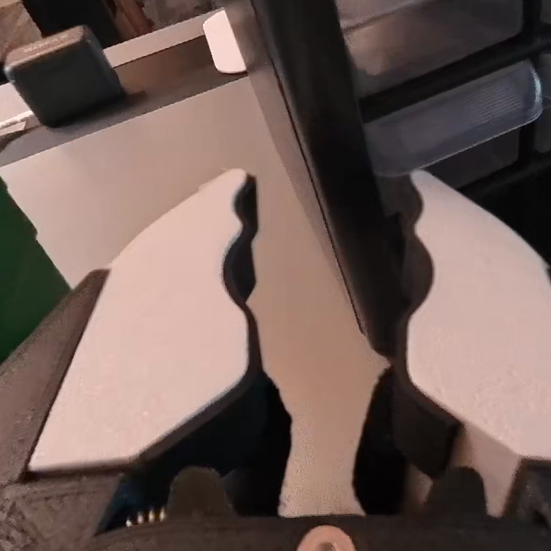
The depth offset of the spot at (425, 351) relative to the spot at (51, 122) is -375 mm.
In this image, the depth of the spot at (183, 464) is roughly 71 mm.
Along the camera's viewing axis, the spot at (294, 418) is 207 mm out.
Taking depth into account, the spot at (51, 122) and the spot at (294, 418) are 370 mm apart.
